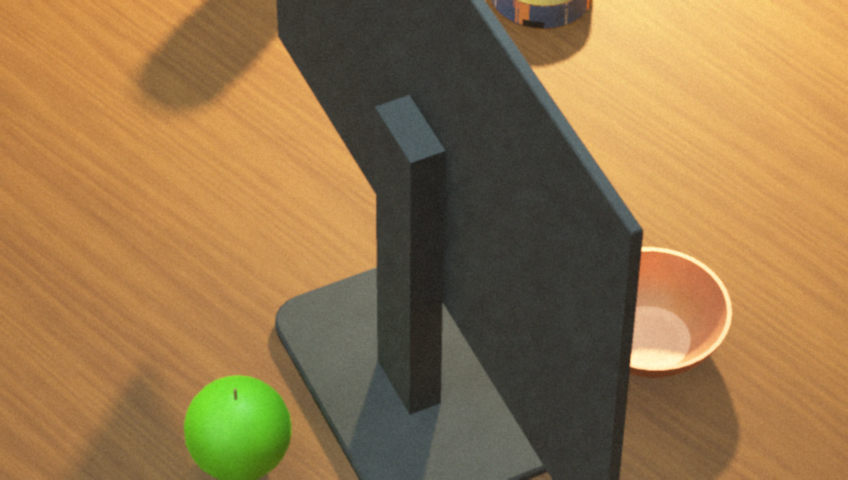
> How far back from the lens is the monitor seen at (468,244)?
1.92 meters.
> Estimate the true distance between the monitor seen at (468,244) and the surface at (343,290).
0.27 meters.
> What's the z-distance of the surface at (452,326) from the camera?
2.14 meters.
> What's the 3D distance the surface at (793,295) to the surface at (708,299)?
0.07 meters.
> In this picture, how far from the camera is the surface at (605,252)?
1.68 meters.
